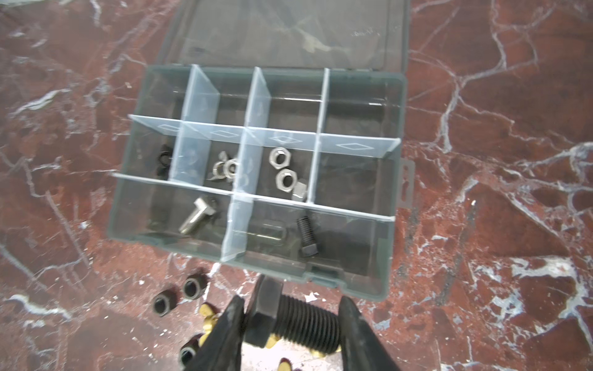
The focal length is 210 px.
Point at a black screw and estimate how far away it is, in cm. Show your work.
Pixel: (303, 223)
Opposite edges: (302, 217), (310, 255)
Size in pixels = sqrt((310 - 302)**2 + (255 - 217)**2) = 39 px
Real size ~ 3.9 cm
Depth = focal length * real size / size in pixels = 210 * 3.9 / 39 = 21.0 cm
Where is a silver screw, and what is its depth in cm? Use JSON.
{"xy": [204, 210], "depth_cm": 24.3}
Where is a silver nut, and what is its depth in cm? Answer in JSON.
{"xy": [279, 151], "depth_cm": 24.8}
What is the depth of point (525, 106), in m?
0.221
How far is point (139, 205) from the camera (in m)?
0.266
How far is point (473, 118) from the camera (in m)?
0.228
